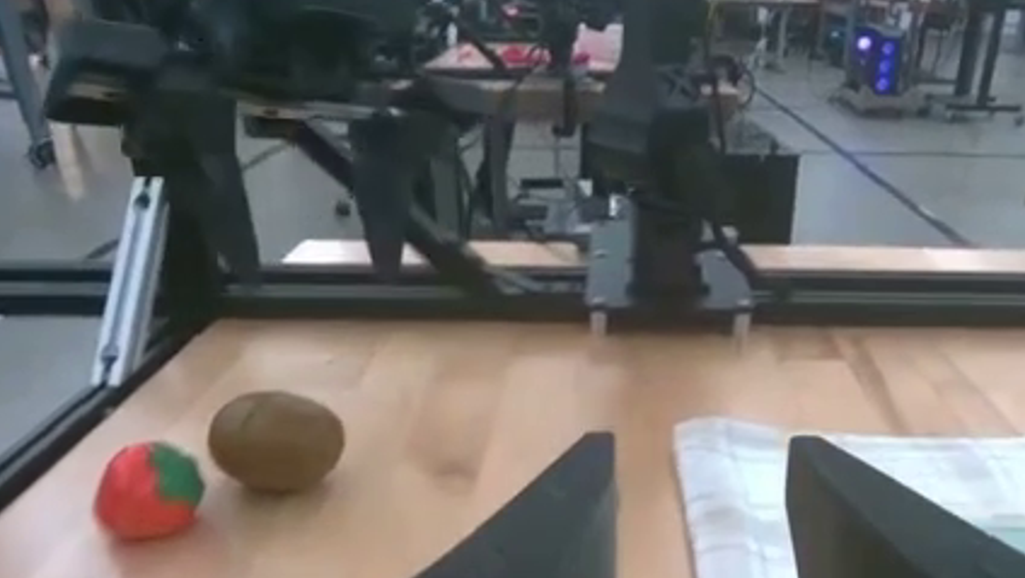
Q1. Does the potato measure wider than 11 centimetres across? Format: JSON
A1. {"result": false}

